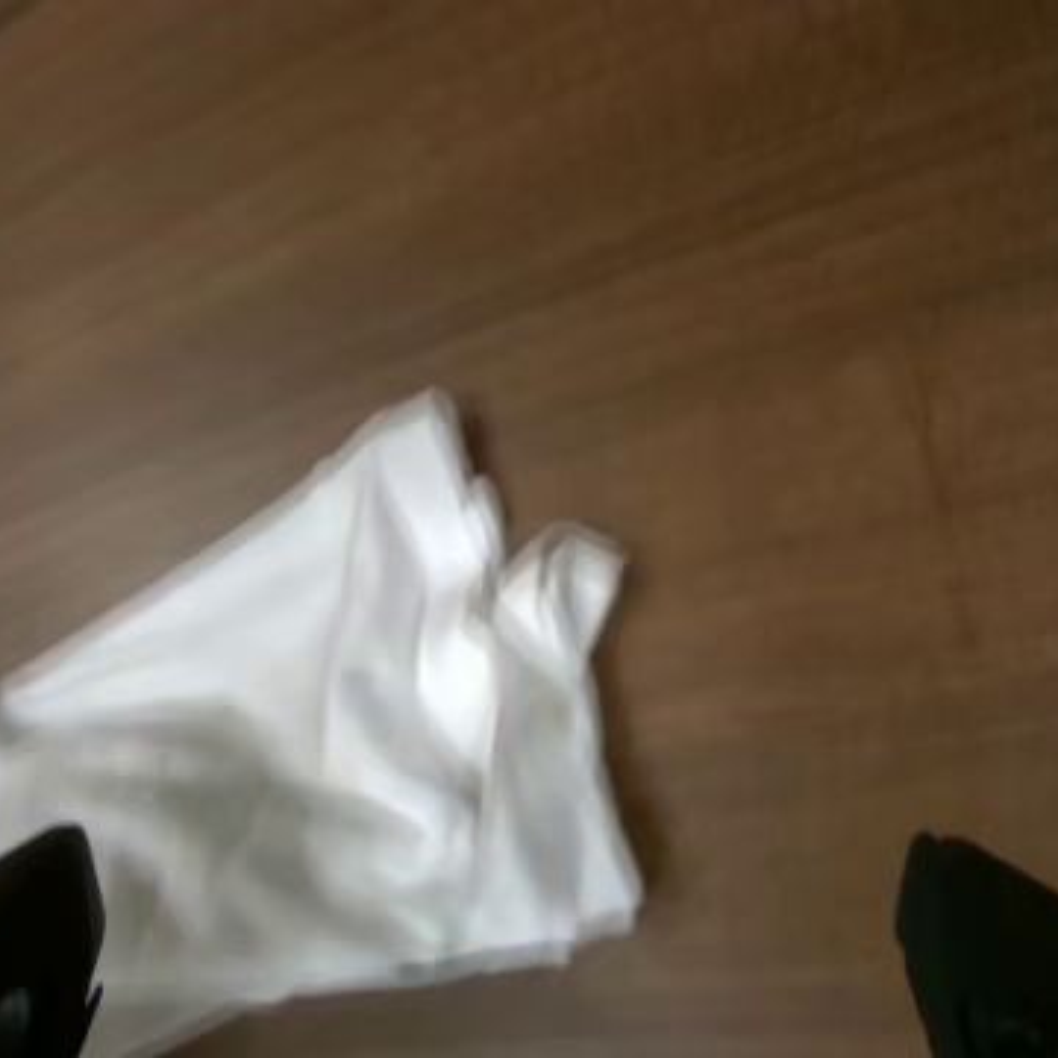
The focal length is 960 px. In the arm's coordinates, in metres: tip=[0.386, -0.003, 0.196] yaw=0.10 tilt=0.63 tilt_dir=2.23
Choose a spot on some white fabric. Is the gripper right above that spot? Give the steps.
White fabric: at (310, 733)
Where the gripper would land: (772, 702)
Gap right in the image: about -0.166 m
Gap up in the image: about -0.018 m
Image right, in the arm's axes = (cos(yaw), sin(yaw)) = (cos(0.10), sin(0.10)) = (0.995, 0.100)
Image up, in the arm's axes = (-sin(yaw), cos(yaw)) = (-0.100, 0.995)
Move = gap right * image right + gap up * image up = -0.166 * (0.995, 0.100) + (-0.018) * (-0.100, 0.995) = (-0.163, -0.035) m
Goal = tip + move = (0.386, -0.003) + (-0.163, -0.035) = (0.223, -0.038) m
Length of the move = sqrt((-0.163)^2 + (-0.035)^2) = 0.167 m
Lined up (within 0.02 m)? 0.167 >= 0.02, so no
